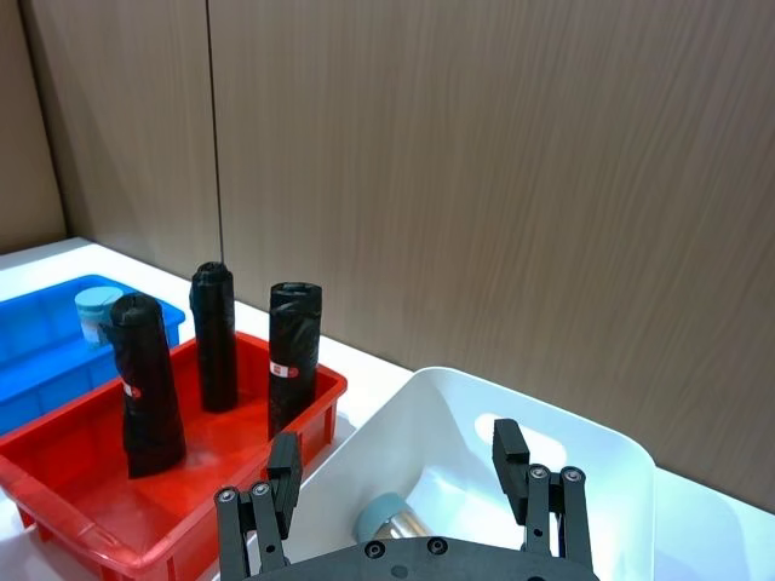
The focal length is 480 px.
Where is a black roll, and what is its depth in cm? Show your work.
Pixel: (211, 297)
Edges: (196, 337), (235, 336)
Apparent size = sqrt((235 - 196)**2 + (337 - 336)**2) = 39 px
Actual size ~ 3.7 cm
Distance from the camera = focal length * actual size / apparent size = 480 * 3.7 / 39 = 45.5 cm
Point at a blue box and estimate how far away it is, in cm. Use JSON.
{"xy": [52, 381], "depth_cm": 43.2}
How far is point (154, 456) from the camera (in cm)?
41.3
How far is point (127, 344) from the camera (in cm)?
36.4
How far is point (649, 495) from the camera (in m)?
0.315
